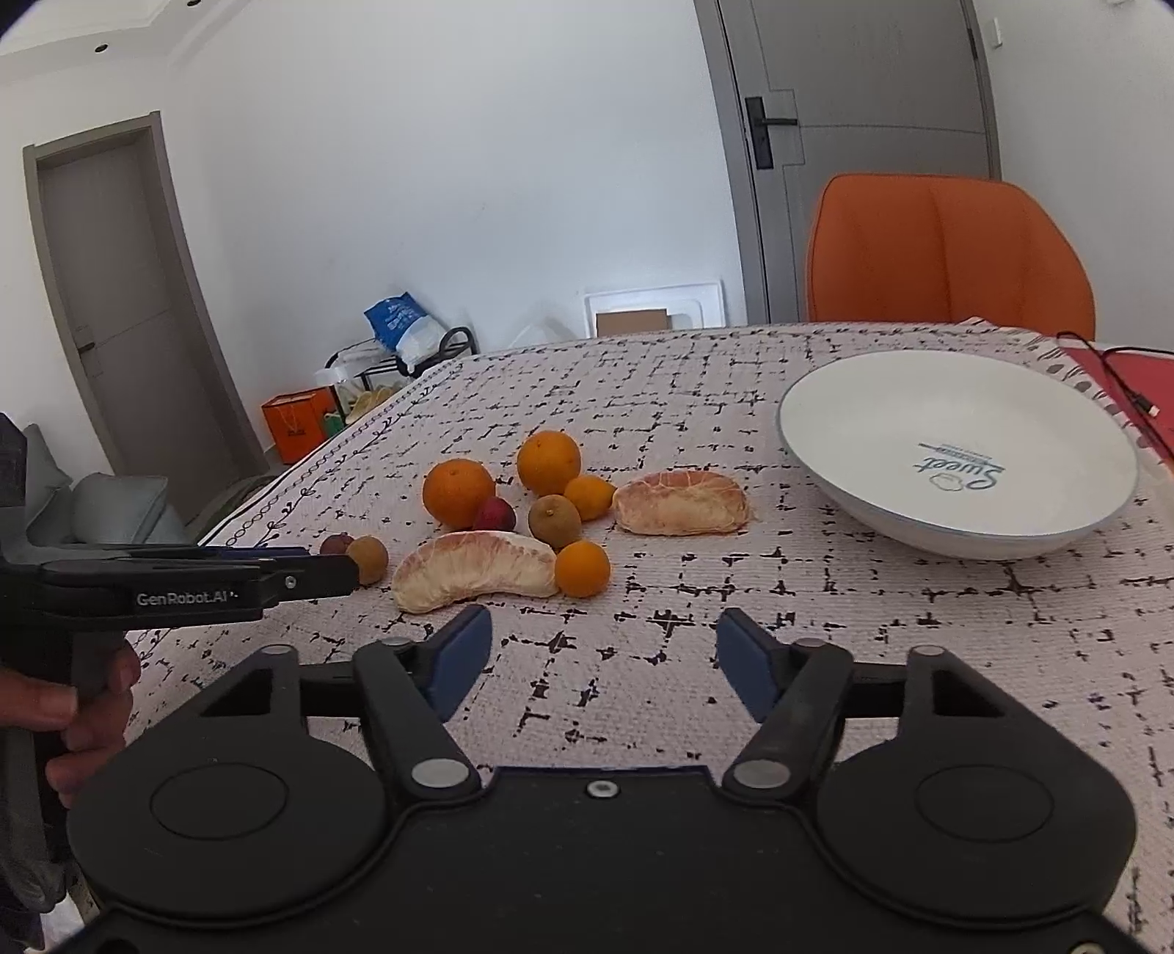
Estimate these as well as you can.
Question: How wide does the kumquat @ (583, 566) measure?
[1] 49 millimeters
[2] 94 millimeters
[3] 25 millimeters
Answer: 3

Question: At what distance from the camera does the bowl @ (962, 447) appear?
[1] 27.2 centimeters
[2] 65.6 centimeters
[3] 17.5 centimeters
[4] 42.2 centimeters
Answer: 1

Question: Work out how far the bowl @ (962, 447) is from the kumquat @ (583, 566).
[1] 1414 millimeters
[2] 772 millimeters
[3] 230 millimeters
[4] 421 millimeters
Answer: 3

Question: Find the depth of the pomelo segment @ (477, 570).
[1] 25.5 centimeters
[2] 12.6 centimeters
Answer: 1

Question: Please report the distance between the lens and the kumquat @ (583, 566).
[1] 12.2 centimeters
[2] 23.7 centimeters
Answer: 2

